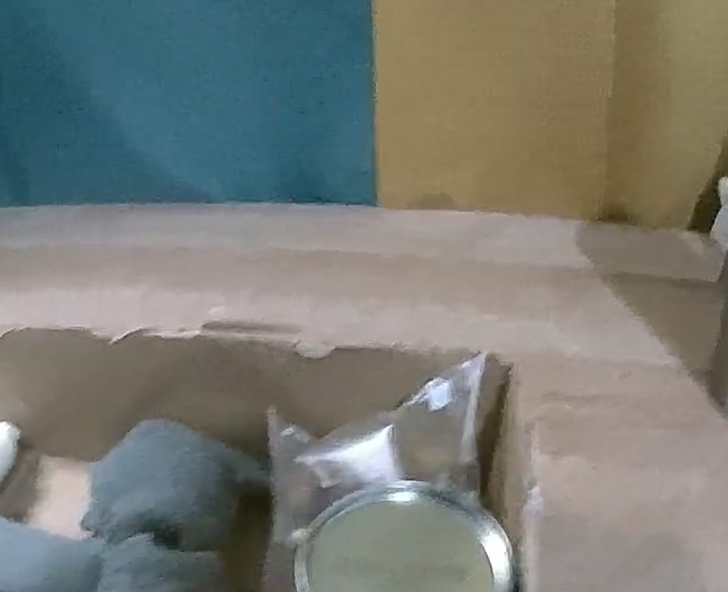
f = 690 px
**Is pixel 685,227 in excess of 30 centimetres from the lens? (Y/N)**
Y

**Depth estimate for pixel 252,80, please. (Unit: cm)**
From the viewpoint of this photo, pixel 252,80 is 44.2 centimetres away.

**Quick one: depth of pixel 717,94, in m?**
Looking through the camera, pixel 717,94 is about 0.439 metres away.

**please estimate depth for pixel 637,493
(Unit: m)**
Along the camera's viewing axis, pixel 637,493 is 0.267 metres out.

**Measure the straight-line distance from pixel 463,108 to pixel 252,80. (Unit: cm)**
The distance separating pixel 463,108 and pixel 252,80 is roughly 13.8 centimetres.

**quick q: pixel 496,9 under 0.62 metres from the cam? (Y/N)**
Y

